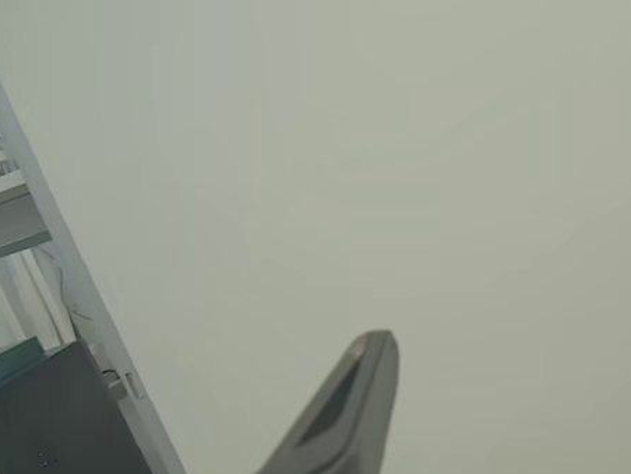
what is distance of point (115, 418) to the camera
Use cm. A rough figure will do. -> 202
Straight-line distance, point (110, 238) to point (66, 189) (cm)? A rough figure will do. -> 7
What's the depth to point (550, 51) (cm)? A rough figure will do. -> 63
Find the distance between point (515, 90) and the camera. Use cm. A rough figure will do. -> 65
How far away from the viewer does point (110, 238) sit (cm)? A rough figure will do. -> 87
